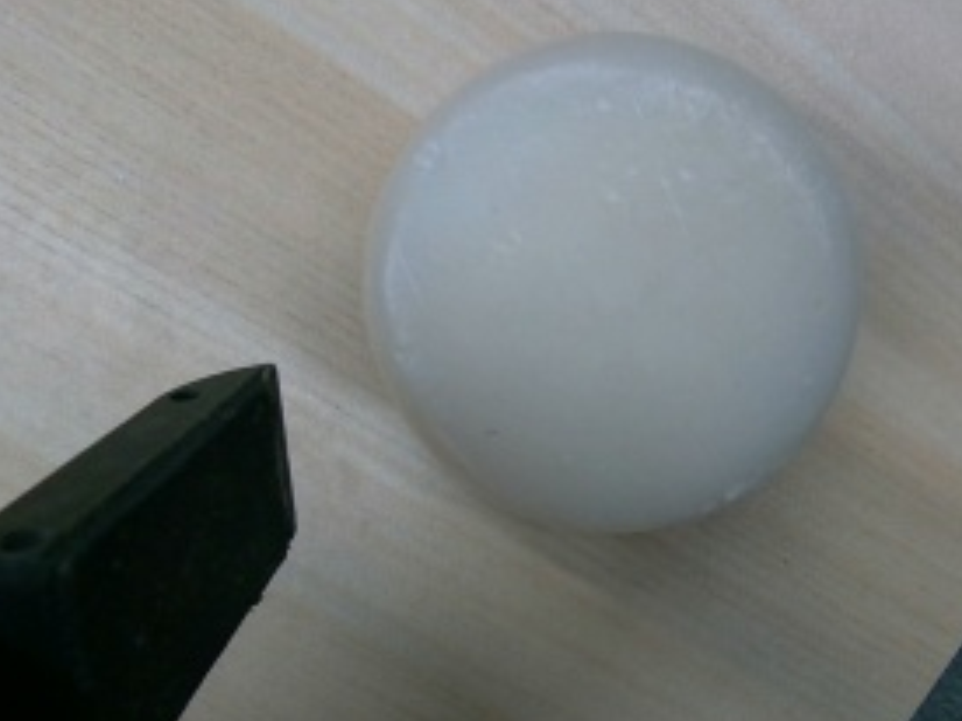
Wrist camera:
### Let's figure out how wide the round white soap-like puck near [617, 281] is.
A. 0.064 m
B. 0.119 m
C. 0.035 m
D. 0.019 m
A. 0.064 m

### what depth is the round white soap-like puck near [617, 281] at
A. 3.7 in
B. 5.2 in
A. 3.7 in

